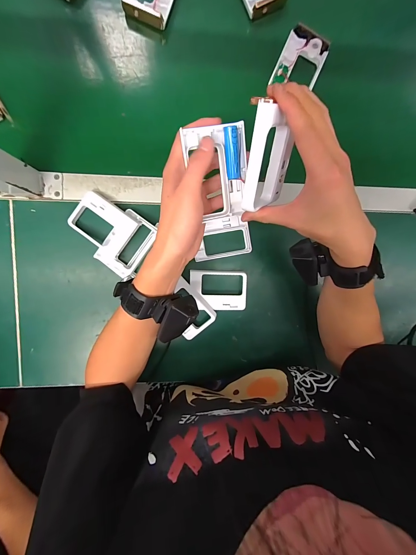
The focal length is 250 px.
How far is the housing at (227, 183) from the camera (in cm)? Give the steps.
Opposite edges: (213, 125), (213, 219)
Actual size: about 10.2 cm
Size in pixels = 219 - 125 = 94 px
Distance from the camera = focal length * actual size / size in pixels = 250 * 10.2 / 94 = 27.1 cm
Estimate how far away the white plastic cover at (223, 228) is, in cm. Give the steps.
Opposite edges: (194, 257), (252, 247)
Actual size: about 9.5 cm
Size in pixels = sqrt((252 - 194)^2 + (257 - 247)^2) = 59 px
Distance from the camera = focal length * actual size / size in pixels = 250 * 9.5 / 59 = 40.3 cm
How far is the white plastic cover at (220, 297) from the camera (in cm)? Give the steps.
Opposite edges: (189, 284), (246, 284)
Actual size: about 9.5 cm
Size in pixels = 246 - 189 = 57 px
Distance from the camera = focal length * actual size / size in pixels = 250 * 9.5 / 57 = 41.7 cm
